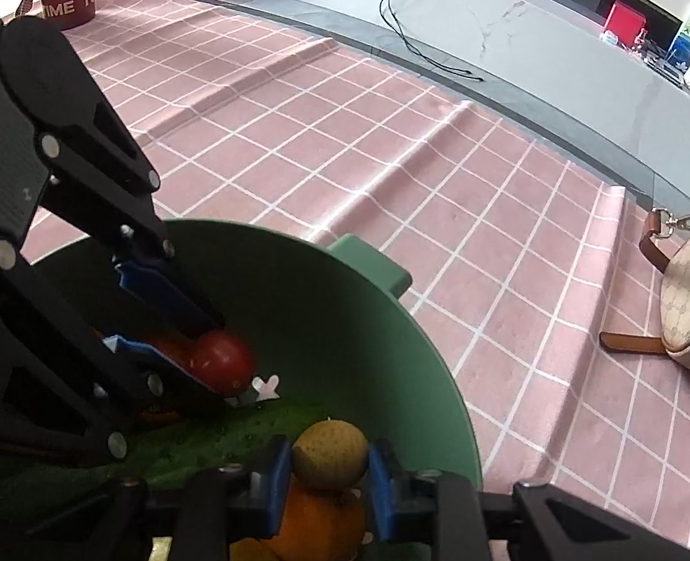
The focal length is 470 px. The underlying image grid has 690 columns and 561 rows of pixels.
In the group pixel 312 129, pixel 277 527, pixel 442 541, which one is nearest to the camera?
pixel 442 541

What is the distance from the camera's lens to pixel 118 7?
0.511 metres

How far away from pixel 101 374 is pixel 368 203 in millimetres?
230

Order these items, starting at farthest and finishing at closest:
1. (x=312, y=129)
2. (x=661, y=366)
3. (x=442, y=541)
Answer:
(x=312, y=129)
(x=661, y=366)
(x=442, y=541)

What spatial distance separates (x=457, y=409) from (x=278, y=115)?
298mm

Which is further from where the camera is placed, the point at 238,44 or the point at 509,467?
the point at 238,44

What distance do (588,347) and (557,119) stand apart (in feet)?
4.341

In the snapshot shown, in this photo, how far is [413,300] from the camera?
0.889 ft

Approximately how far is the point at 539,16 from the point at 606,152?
1.548ft

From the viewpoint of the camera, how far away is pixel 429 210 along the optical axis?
0.323m

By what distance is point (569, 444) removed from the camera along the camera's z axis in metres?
0.227

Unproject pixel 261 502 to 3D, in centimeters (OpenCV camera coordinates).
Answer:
(-1.8, 4.6, 9.1)

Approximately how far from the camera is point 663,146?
48.44 inches

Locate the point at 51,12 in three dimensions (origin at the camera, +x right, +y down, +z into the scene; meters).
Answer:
(-0.357, -0.349, 0.440)

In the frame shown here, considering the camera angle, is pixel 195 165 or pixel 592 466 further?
pixel 195 165

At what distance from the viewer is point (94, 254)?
0.166 m

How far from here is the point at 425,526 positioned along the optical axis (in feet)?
0.296

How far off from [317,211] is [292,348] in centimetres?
12.6

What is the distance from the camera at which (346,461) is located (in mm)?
135

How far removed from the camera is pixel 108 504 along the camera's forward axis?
0.075 m

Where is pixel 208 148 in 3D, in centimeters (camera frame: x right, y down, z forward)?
(-9.9, -9.8, 33.0)

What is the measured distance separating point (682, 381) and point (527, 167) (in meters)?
0.216

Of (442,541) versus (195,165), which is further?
(195,165)
